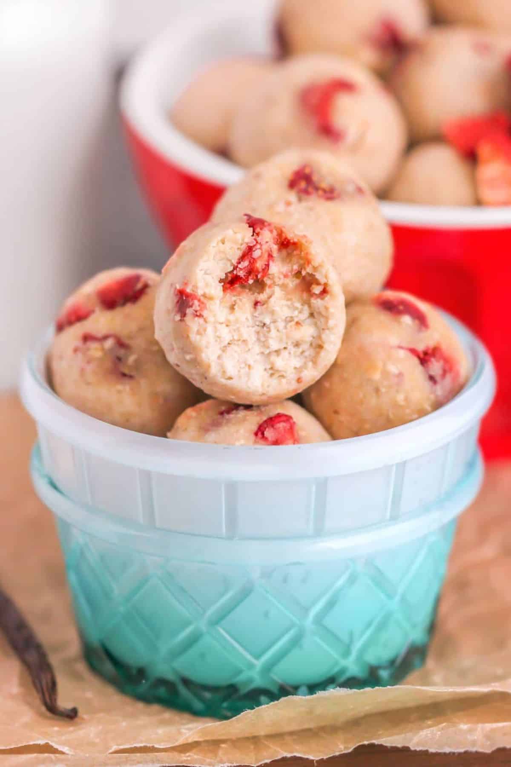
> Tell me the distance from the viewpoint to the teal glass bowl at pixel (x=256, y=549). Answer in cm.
28.5 centimeters
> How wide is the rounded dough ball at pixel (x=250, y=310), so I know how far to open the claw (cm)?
3.7 centimeters
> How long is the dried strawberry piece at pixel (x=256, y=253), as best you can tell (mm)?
16 millimeters
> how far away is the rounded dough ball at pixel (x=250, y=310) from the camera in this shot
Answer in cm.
28.2 centimeters
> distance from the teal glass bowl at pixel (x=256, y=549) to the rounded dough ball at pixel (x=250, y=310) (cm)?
4.7 centimeters
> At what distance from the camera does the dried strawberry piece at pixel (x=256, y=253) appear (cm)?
27.6 centimeters
